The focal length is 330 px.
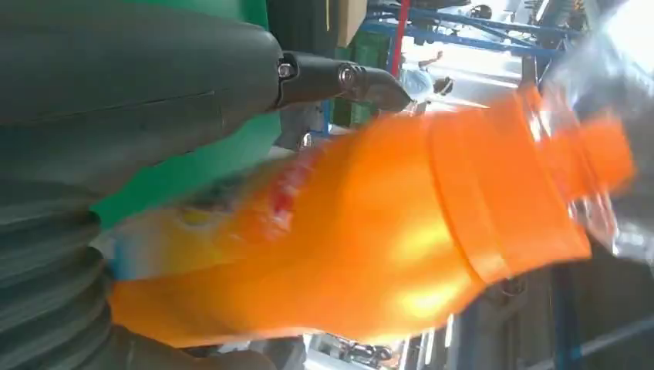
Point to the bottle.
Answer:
(370, 239)

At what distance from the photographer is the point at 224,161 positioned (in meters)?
0.679

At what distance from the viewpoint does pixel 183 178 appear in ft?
1.865
